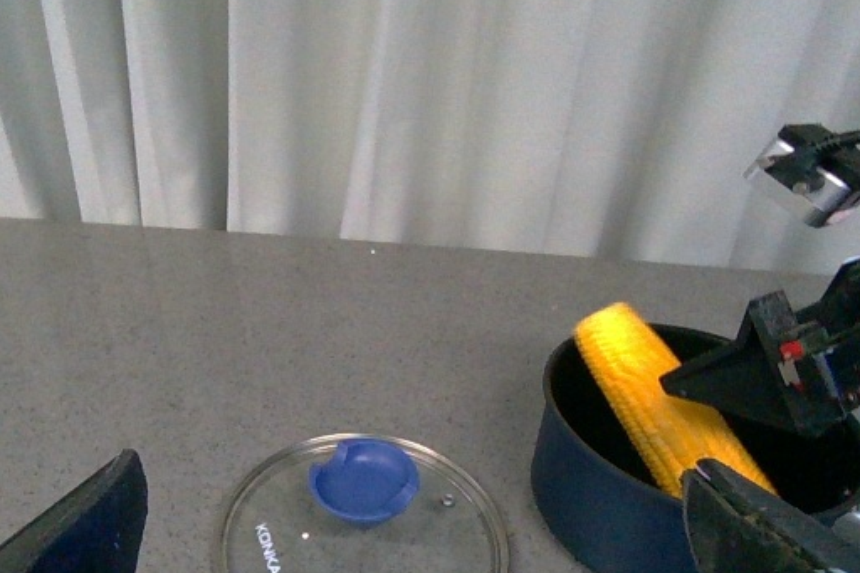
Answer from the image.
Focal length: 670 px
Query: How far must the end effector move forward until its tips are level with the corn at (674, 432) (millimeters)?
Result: ~205 mm
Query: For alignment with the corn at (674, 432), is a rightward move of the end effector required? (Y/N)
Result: Y
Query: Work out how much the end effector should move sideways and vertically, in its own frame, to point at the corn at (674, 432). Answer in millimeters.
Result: right: 167 mm, then down: 152 mm
